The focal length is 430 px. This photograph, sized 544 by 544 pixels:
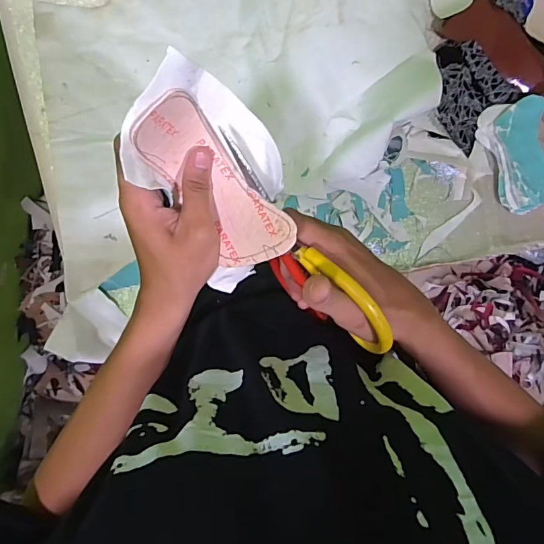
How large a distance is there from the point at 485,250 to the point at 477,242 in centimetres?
2.1

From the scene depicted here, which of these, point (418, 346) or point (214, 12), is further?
point (214, 12)

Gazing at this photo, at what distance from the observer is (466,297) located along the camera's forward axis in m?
1.544

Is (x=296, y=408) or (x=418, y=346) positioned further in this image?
(x=418, y=346)

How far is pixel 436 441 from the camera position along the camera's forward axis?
0.810 ft

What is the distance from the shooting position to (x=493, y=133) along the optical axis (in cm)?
68.5

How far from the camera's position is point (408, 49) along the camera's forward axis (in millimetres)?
659

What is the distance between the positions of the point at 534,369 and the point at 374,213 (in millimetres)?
1266

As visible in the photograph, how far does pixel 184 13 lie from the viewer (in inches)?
24.83

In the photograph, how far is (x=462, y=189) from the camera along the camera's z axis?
71.6 cm

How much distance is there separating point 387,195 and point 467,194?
0.459ft

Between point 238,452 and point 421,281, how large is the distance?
4.589ft

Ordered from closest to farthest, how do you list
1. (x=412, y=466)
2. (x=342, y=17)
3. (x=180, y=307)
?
(x=412, y=466) < (x=180, y=307) < (x=342, y=17)

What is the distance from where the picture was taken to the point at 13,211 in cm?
115.4

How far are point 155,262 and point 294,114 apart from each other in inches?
17.22

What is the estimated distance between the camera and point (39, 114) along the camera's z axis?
633 millimetres

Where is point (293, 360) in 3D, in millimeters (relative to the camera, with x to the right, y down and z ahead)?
(17, 69, 339)

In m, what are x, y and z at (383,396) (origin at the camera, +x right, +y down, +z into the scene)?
(0.079, 0.088, 0.312)

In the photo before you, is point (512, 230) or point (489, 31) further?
point (512, 230)

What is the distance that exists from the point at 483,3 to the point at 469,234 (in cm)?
35.5

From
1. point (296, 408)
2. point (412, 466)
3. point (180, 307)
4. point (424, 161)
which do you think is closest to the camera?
point (412, 466)

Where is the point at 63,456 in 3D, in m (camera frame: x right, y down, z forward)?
(-0.168, 0.148, 0.353)

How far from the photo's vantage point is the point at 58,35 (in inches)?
24.26
